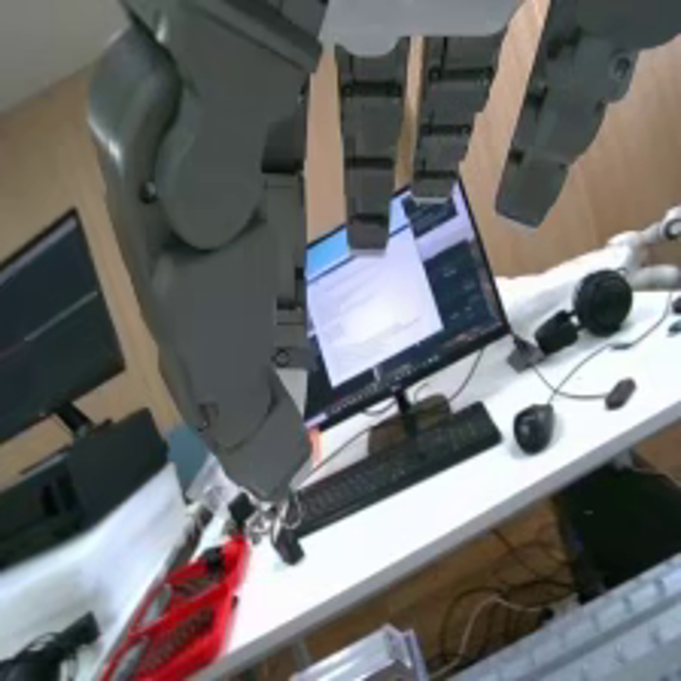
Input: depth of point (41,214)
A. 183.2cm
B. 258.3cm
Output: B.
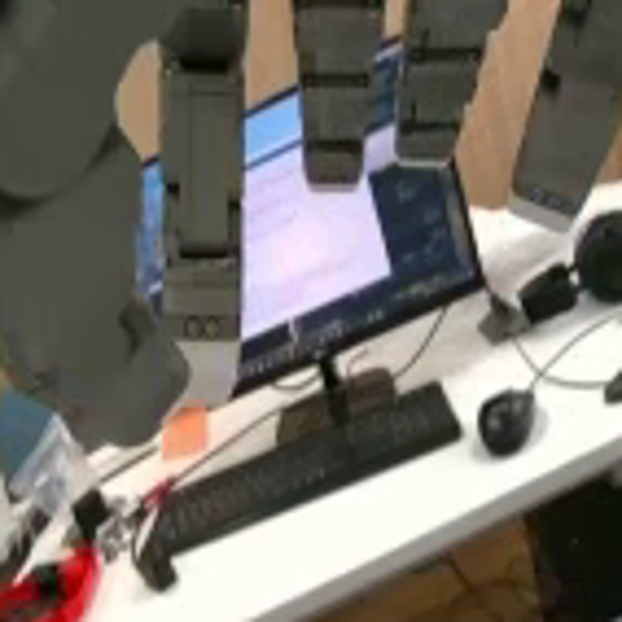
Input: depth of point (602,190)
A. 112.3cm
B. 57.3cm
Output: A.
